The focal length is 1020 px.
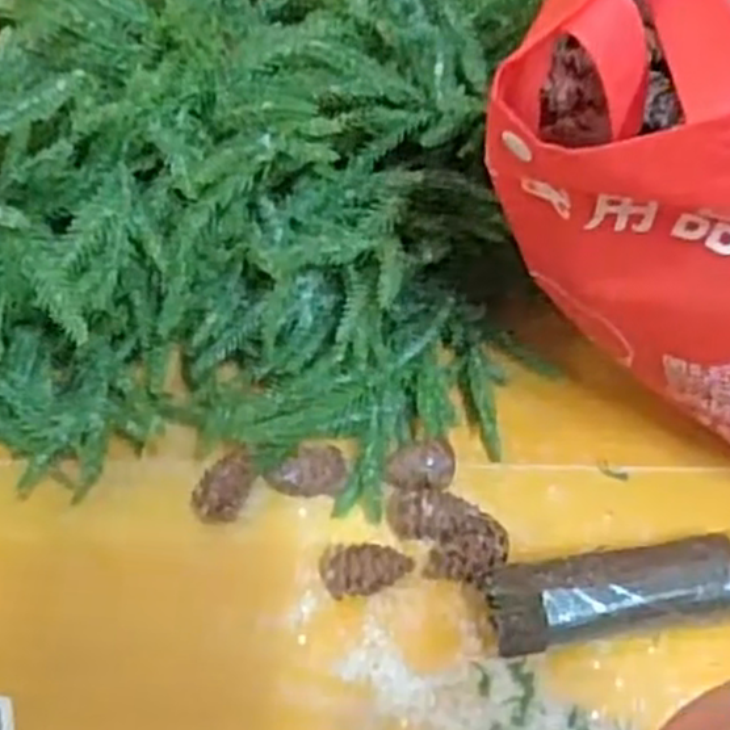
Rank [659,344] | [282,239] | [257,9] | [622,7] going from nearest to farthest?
[622,7] → [659,344] → [282,239] → [257,9]

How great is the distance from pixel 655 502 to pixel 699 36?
0.213m

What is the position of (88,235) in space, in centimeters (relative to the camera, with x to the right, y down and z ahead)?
(-10.9, -5.0, 41.4)

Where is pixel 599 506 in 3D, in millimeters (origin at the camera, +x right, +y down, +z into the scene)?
(106, 64, 451)

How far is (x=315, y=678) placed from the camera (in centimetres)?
40.9

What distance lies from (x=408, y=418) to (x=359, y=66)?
158 mm

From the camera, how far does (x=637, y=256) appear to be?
35.8 centimetres

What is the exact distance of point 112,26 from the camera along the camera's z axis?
0.502 m

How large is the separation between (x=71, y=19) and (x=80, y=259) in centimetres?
14.4

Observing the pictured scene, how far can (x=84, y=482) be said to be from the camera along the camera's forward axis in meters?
0.453

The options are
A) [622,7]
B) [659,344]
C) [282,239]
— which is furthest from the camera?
[282,239]

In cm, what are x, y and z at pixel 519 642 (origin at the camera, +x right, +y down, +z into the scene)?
(6.1, 11.0, 39.3)

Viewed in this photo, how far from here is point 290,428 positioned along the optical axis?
447 mm

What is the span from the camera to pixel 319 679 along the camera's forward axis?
1.339 ft

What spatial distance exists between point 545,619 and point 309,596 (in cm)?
10.2

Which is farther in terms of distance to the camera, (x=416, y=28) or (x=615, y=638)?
(x=416, y=28)

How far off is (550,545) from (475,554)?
0.141 ft

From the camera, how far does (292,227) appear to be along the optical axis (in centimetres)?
44.6

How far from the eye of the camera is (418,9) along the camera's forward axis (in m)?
0.506

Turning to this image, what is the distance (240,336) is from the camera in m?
0.461

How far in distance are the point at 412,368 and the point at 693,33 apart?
19.8cm

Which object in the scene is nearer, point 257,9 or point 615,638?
point 615,638

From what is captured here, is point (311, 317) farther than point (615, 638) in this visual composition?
Yes
